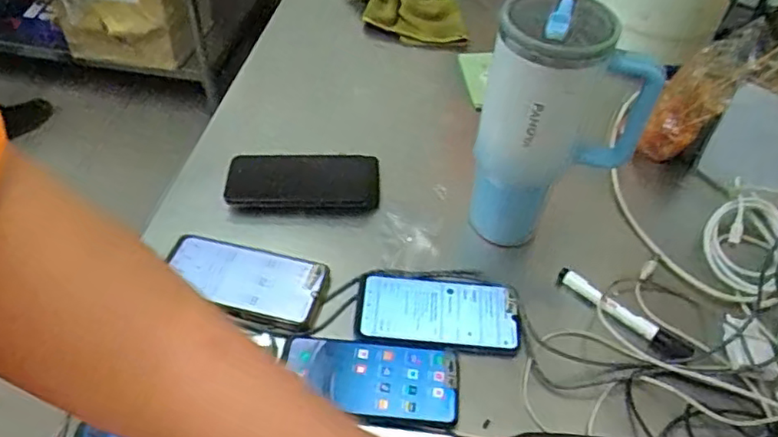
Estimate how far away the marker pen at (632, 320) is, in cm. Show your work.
Edges: (558, 276), (688, 358)
Real size across the line of sight ≈ 15.3 cm
Size in the image = √((688 - 558)² + (358 - 276)²) = 154 px
Focal length ≈ 610 px
Distance = focal length · real size / size in the image = 610 · 15.3 / 154 = 60.6 cm
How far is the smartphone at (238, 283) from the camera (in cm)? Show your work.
Edges: (166, 260), (323, 298)
Real size across the line of sight ≈ 16.6 cm
Size in the image = √((323 - 166)² + (298 - 260)²) = 162 px
Distance = focal length · real size / size in the image = 610 · 16.6 / 162 = 62.5 cm
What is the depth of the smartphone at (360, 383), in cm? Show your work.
Edges: (286, 365), (457, 383)
Real size across the line of sight ≈ 15.8 cm
Size in the image = √((457 - 286)² + (383 - 365)²) = 172 px
Distance = focal length · real size / size in the image = 610 · 15.8 / 172 = 56.0 cm
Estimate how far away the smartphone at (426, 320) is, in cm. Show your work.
Edges: (356, 304), (518, 322)
Real size across the line of sight ≈ 16.2 cm
Size in the image = √((518 - 356)² + (322 - 304)²) = 163 px
Distance = focal length · real size / size in the image = 610 · 16.2 / 163 = 60.6 cm
